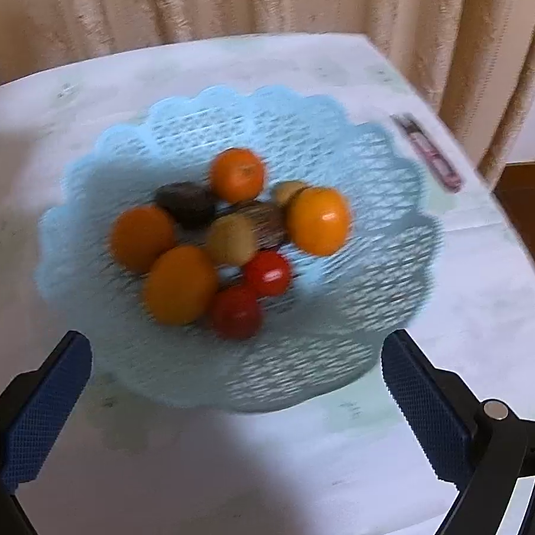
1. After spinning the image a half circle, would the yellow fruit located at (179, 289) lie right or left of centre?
right
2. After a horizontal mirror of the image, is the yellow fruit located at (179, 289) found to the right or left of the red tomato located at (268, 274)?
right
